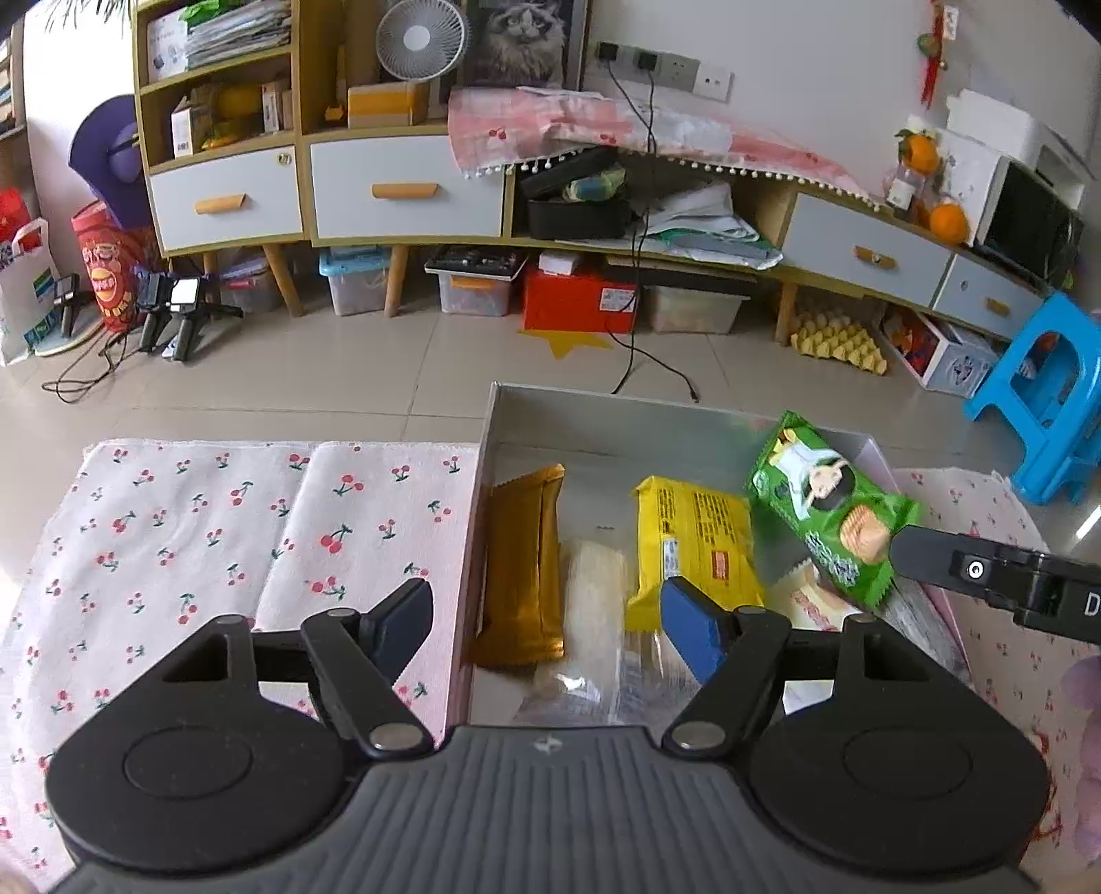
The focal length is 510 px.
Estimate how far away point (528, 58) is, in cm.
81.7
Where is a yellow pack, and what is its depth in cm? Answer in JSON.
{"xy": [695, 543], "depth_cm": 21.5}
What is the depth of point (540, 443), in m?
0.299
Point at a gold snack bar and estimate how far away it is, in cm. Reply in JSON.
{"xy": [523, 564], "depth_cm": 22.6}
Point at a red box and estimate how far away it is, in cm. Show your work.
Location: (578, 299)
Edges: (523, 299), (636, 311)
Size in pixels = √((636 - 523)² + (311 - 299)²) = 114 px
Physical size ≈ 22.9 cm
Distance = focal length · physical size / size in pixels = 510 · 22.9 / 114 = 102.4 cm
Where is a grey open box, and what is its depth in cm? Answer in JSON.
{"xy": [619, 419], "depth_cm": 28.9}
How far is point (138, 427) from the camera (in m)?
0.747
